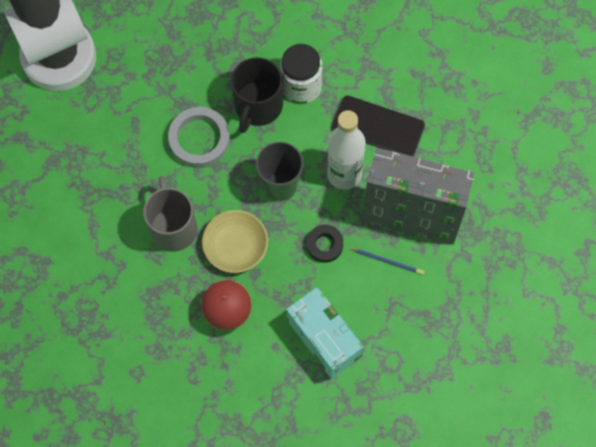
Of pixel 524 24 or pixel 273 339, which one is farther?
pixel 524 24

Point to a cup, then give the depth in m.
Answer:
(279, 169), 2.240 m

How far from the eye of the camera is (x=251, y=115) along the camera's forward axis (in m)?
2.243

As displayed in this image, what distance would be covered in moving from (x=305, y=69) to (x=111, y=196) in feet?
1.310

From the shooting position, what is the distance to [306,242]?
2.191m

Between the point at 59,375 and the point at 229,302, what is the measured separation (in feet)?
1.018

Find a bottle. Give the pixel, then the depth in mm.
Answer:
(345,153), 2098 mm

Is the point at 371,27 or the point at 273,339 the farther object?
the point at 371,27

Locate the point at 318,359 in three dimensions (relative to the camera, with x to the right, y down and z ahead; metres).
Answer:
(0.033, 0.223, 2.135)

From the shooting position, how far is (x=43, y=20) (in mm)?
2143

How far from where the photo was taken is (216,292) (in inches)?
82.94

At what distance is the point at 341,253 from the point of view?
2.203 m

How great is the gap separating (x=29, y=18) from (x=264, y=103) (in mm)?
410

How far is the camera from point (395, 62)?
2319 mm

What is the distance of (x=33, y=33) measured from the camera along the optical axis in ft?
7.070

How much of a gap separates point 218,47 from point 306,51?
0.200 m

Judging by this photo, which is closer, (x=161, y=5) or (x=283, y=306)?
(x=283, y=306)

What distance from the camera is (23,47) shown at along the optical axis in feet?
7.083

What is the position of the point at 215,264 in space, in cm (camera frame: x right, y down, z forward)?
(-13.7, 6.9, 217.2)
